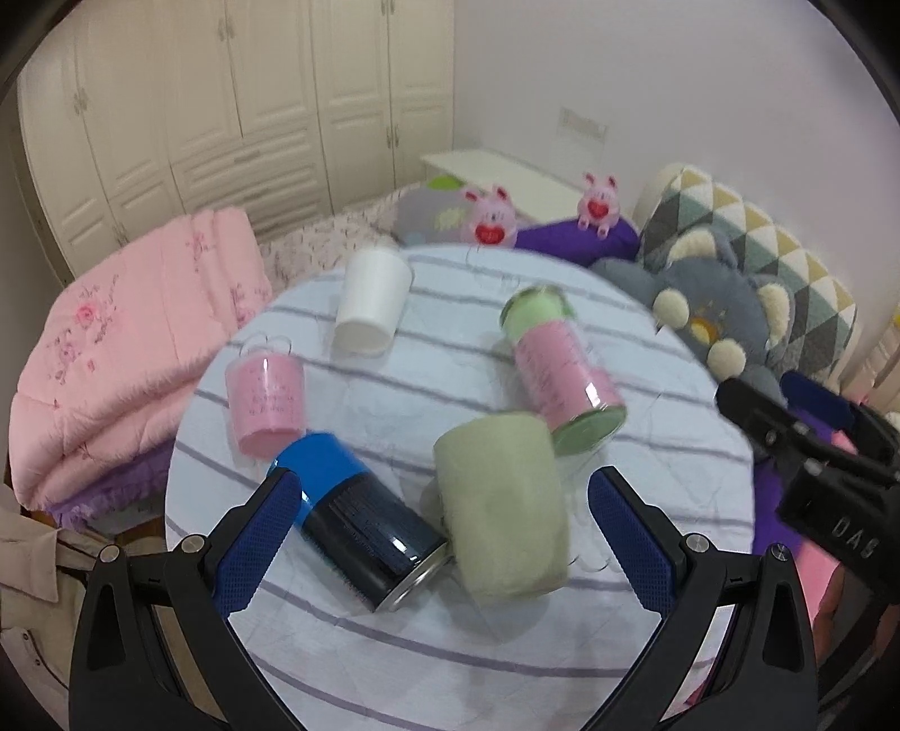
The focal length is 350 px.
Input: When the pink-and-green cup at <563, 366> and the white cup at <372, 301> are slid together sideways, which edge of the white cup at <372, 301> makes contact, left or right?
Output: right
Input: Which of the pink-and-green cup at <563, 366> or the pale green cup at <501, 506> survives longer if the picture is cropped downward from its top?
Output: the pale green cup
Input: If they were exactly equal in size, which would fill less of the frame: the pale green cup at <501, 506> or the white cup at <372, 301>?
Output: the white cup
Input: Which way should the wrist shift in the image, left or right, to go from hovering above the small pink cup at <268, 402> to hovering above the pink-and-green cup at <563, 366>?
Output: right
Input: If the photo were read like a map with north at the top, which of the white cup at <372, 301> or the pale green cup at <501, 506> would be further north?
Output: the white cup
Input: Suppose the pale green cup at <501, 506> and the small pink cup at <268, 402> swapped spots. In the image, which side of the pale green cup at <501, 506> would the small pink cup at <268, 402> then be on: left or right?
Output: right
